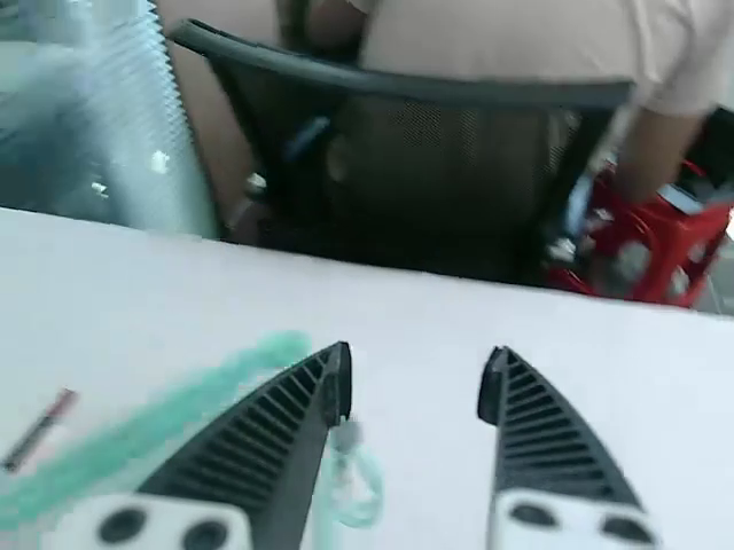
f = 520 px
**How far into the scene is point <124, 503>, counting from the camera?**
Roughly 0.078 metres.

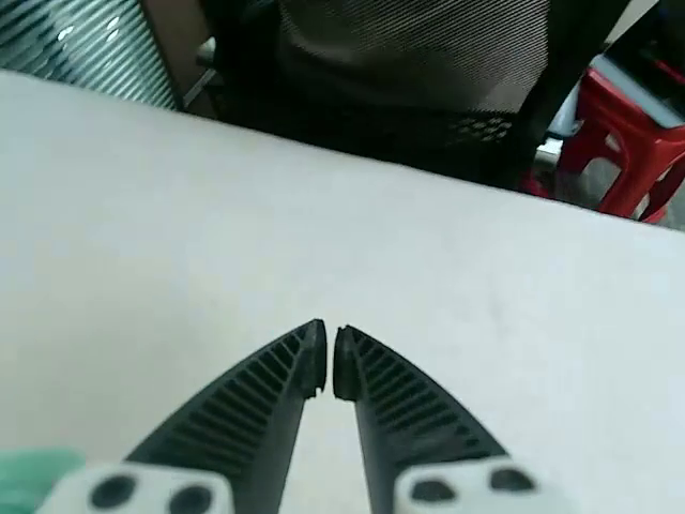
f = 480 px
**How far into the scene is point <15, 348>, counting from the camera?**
Roughly 0.264 metres.

